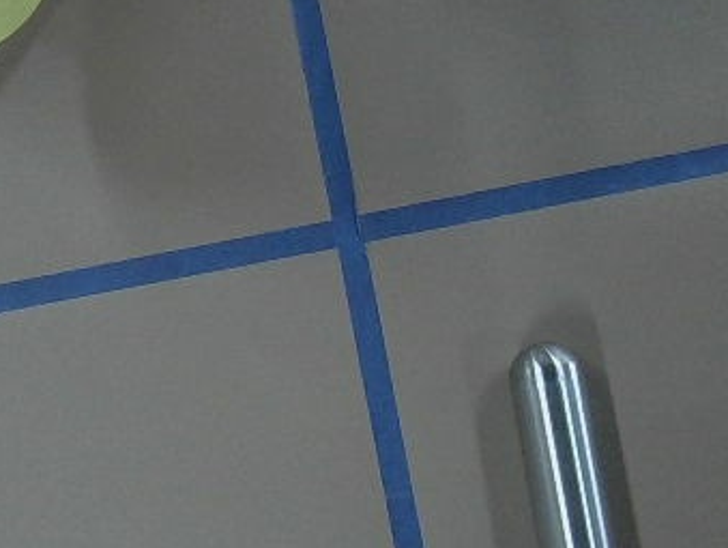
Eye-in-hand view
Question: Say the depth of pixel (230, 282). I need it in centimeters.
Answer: ~34.5cm.

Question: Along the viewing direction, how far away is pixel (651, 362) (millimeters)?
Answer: ~349mm.

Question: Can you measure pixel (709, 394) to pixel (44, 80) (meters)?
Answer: ~0.255m.

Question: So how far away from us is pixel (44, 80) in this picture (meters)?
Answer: ~0.348m.

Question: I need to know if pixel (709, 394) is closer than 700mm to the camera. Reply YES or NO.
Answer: YES.

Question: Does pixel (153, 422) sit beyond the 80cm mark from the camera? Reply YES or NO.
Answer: NO.

